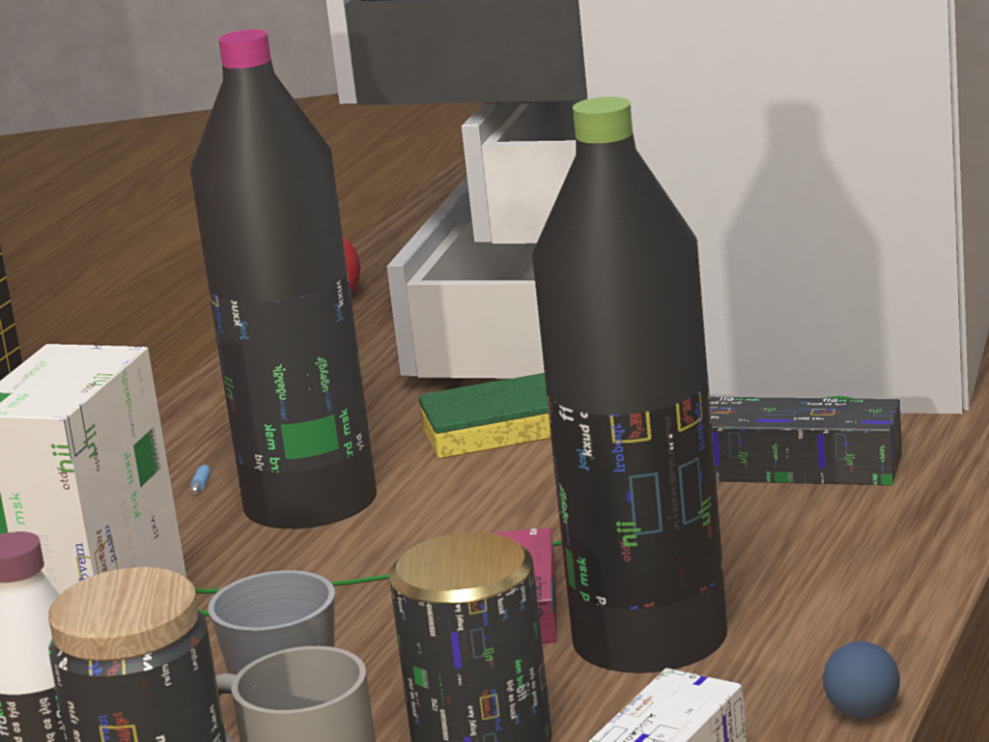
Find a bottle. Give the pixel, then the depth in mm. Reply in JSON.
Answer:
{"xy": [280, 299], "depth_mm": 1523}

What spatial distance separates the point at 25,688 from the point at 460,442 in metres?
0.506

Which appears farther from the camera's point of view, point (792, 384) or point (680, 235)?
point (792, 384)

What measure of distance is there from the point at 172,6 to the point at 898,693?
148.96 inches

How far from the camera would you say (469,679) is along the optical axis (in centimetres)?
125.1

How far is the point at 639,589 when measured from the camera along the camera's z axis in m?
1.344

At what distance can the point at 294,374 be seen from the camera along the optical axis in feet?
5.059

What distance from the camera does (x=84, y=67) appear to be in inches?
193.83

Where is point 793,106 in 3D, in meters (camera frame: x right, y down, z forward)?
(0.191, -0.169, 1.590)

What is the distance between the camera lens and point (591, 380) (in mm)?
1303

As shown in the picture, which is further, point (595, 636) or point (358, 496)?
point (358, 496)

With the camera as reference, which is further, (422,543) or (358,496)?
(358,496)

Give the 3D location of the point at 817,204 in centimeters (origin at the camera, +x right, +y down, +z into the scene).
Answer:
(20.9, -10.8, 161.1)

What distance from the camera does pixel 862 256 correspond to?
1.617 m

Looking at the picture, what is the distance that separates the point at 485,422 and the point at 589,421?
1.140ft

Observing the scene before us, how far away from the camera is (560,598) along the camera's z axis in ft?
4.777

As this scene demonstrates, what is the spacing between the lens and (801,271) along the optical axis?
1632mm

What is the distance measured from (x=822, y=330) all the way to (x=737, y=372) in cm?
6.7

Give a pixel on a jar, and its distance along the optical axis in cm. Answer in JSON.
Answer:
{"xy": [133, 660], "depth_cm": 115.1}
